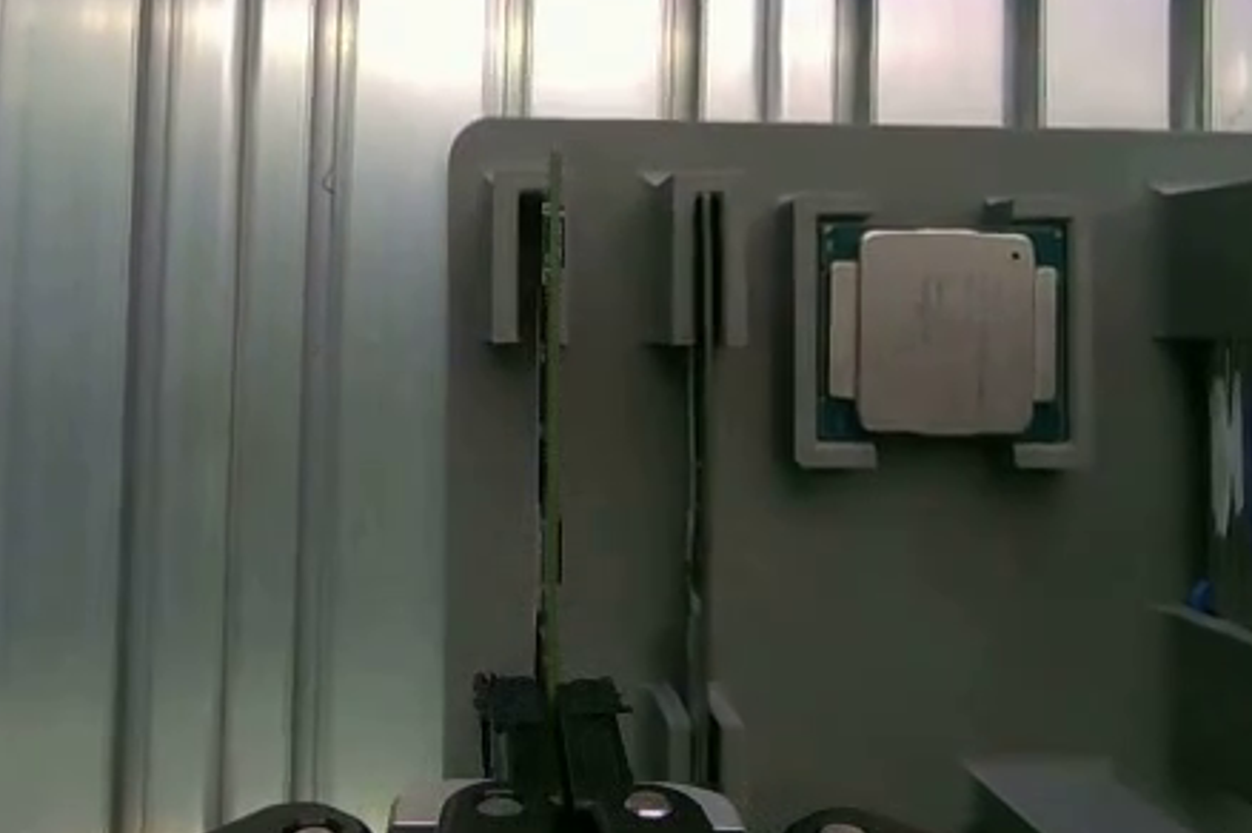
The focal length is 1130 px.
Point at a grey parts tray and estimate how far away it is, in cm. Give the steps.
Position in the image: (931, 606)
Endpoints: (449, 472), (1202, 487)
Size in pixels = sqrt((1202 - 449)^2 + (487 - 472)^2) = 753 px
Real size ≈ 17.0 cm
Depth = focal length * real size / size in pixels = 1130 * 17.0 / 753 = 25.5 cm
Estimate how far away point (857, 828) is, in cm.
10.2
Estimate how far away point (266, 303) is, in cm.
25.1
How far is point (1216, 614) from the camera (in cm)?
24.3
